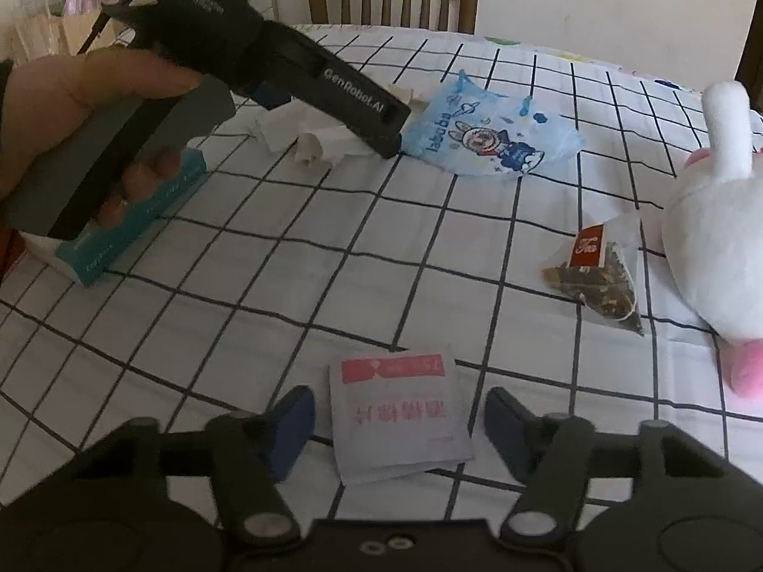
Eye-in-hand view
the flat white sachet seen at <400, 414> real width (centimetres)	5.2
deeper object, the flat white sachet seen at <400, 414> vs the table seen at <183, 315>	table
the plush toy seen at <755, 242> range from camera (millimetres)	140
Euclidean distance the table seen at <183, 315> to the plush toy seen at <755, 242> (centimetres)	25.3
